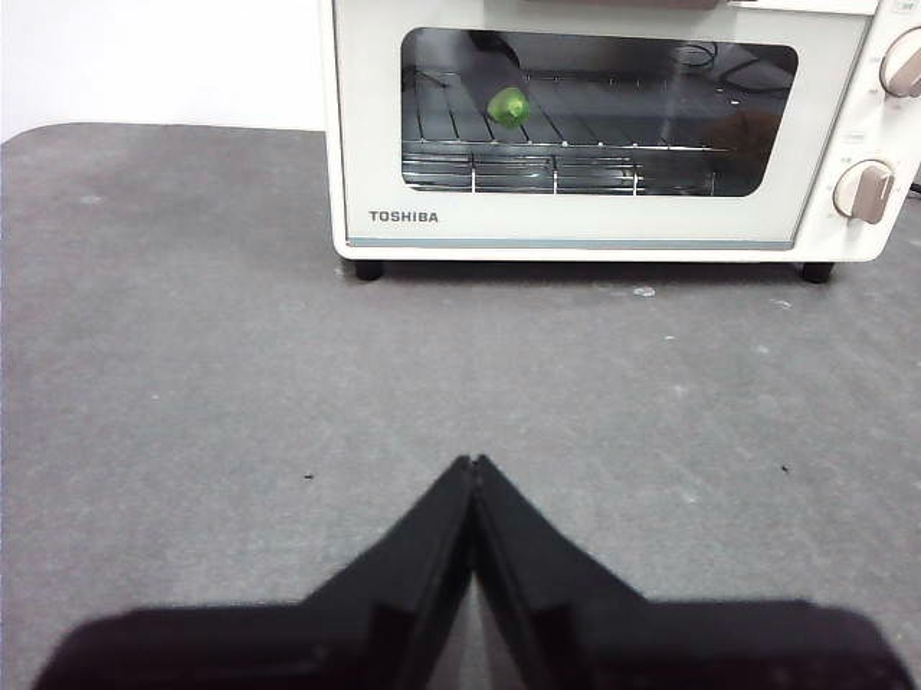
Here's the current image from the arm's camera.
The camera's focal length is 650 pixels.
Query: is the cream-white toaster oven located at (772,94) left of the jaws
Result: nope
Query: Relative to the claw's center line in the wrist camera, how far up or down is the cream-white toaster oven located at (772,94), in m?
Result: up by 0.075
Query: Ignoring left-right and up-down, how far ahead of the fingers along the gripper's axis is the cream-white toaster oven located at (772,94), in m?
Result: 0.289
